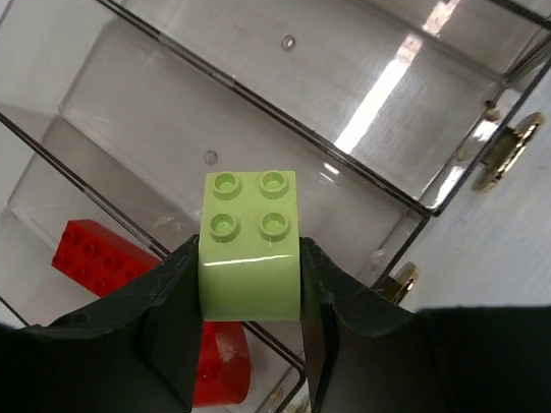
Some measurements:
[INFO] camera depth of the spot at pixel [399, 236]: 21.2 centimetres
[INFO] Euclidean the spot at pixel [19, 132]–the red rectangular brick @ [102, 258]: 8.1 centimetres
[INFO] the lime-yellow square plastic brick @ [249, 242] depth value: 12.5 centimetres
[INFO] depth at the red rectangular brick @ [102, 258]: 23.0 centimetres
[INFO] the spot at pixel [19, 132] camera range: 20.3 centimetres
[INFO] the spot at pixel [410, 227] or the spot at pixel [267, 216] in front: the spot at pixel [267, 216]
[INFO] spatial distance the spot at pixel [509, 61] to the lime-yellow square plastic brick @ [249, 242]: 16.8 centimetres
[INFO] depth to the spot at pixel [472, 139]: 19.7 centimetres
